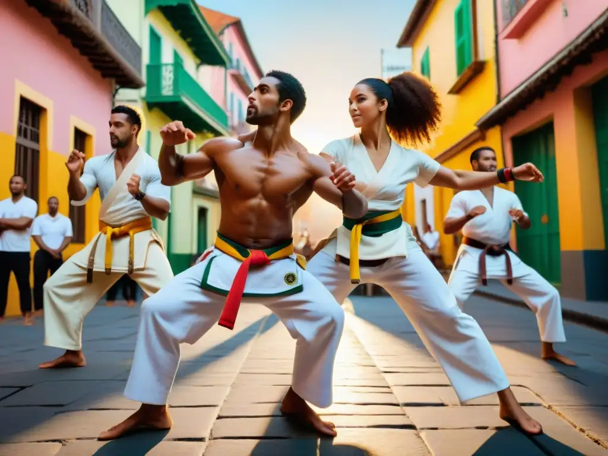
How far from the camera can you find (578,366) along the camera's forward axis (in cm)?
400

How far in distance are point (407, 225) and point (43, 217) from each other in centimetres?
628

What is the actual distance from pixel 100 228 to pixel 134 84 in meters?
9.29

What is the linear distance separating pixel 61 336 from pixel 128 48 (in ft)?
32.2

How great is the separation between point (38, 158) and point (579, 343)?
27.0 ft

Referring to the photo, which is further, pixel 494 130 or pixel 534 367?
pixel 494 130

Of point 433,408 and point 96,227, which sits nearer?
point 433,408

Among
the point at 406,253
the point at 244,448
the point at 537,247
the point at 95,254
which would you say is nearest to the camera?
the point at 244,448

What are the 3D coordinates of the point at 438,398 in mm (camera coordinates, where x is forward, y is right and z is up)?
(3086, 760, -965)

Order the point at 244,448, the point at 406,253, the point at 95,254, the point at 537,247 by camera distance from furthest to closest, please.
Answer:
the point at 537,247 > the point at 95,254 > the point at 406,253 > the point at 244,448

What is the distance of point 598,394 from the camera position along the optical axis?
318 centimetres

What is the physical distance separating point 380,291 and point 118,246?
8020mm

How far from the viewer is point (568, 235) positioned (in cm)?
869

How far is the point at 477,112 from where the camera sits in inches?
507

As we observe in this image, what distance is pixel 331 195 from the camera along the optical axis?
101 inches

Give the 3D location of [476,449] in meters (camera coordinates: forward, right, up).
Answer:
(2.30, 0.73, -0.93)

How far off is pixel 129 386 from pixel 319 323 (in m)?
0.87

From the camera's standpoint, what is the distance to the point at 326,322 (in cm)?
242

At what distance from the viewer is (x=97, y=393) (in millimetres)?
3195

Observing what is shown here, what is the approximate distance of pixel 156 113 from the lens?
15.2 metres

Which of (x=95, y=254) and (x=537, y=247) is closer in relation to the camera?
(x=95, y=254)

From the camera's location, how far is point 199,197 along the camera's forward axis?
20.0 meters

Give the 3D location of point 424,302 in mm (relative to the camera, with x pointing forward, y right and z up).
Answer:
(2729, 601, -373)
